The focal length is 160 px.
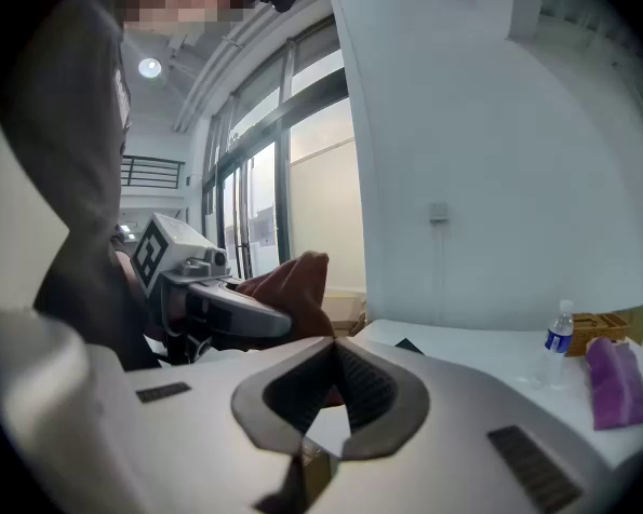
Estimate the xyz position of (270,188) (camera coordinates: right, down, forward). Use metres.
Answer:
(-0.559, -0.747, 1.674)

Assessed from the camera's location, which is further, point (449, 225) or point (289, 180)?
point (289, 180)

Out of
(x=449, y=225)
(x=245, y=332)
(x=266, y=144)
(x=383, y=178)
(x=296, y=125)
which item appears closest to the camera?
(x=245, y=332)

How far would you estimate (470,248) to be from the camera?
1.762 feet

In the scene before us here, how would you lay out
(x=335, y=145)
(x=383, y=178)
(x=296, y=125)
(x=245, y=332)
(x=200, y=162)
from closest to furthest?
(x=245, y=332) → (x=383, y=178) → (x=335, y=145) → (x=296, y=125) → (x=200, y=162)

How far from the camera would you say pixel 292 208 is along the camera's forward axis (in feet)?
5.065

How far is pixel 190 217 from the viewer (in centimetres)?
293.1

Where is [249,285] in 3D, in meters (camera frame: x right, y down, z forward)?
(-0.087, 0.034, 0.187)

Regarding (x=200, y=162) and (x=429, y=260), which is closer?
(x=429, y=260)

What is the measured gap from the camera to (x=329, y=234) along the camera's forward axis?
1.306m

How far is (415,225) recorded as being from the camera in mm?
668

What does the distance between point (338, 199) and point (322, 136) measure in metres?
0.644

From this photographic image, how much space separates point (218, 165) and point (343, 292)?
9.425 feet

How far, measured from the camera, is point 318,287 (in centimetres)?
16.2

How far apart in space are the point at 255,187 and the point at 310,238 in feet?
3.531

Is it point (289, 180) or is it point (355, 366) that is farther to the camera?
point (289, 180)

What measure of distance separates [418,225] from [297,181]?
1.203 metres

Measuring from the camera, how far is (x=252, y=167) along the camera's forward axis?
188.4 cm

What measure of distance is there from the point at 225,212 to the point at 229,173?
0.618 metres

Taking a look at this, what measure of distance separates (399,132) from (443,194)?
1.273 feet

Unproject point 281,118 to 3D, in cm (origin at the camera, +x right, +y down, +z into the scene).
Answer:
(-44.4, -147.6, 141.1)

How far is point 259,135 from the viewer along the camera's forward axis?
165.9cm

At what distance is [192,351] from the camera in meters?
0.133
